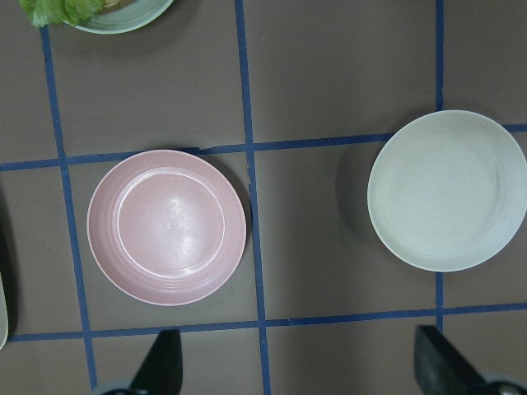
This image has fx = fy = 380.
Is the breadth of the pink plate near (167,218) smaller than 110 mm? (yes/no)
no
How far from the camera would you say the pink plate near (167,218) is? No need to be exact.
502 mm
